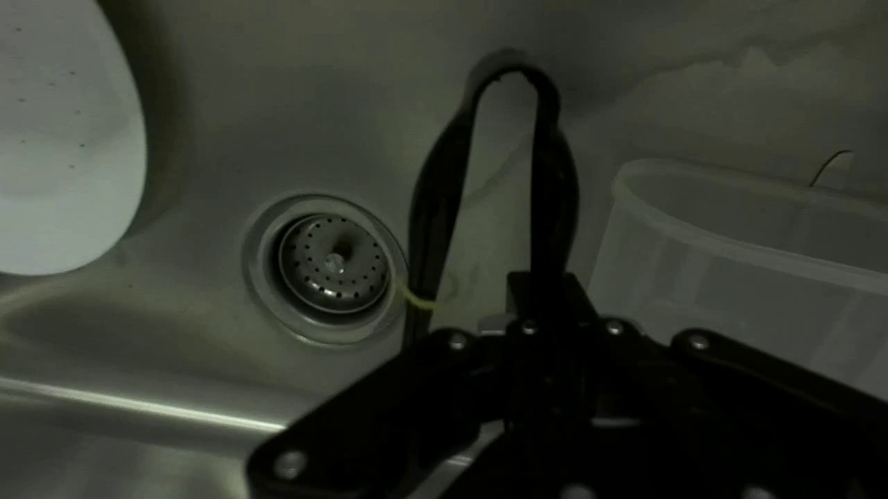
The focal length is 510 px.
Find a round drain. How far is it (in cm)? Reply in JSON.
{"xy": [334, 265], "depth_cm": 34.4}
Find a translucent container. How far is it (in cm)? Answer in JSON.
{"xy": [741, 255], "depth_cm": 19.5}
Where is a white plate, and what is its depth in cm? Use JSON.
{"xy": [72, 125], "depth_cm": 29.0}
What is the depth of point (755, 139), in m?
0.274
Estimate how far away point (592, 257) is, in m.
0.316
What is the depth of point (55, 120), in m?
0.289
